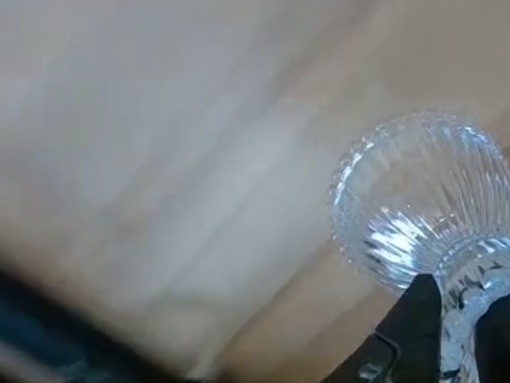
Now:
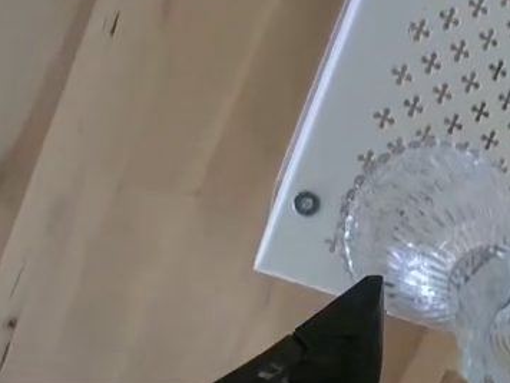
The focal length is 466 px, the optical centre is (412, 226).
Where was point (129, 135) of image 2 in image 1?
out of view
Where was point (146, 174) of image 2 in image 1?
out of view
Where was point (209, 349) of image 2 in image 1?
[232, 58]
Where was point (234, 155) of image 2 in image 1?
out of view
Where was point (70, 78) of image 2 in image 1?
out of view
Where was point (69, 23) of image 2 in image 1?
out of view
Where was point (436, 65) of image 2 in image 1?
out of view
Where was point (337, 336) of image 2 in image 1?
on the gripper
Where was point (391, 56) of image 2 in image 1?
out of view
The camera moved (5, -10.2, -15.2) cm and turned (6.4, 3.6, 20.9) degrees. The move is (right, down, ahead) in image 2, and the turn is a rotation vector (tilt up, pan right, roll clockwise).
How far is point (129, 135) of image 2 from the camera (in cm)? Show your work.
Same point in image 1: out of view, so can't triangulate
Depth ≈ 28.6 cm
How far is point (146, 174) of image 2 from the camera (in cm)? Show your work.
Same point in image 1: out of view, so can't triangulate
Depth ≈ 29.4 cm
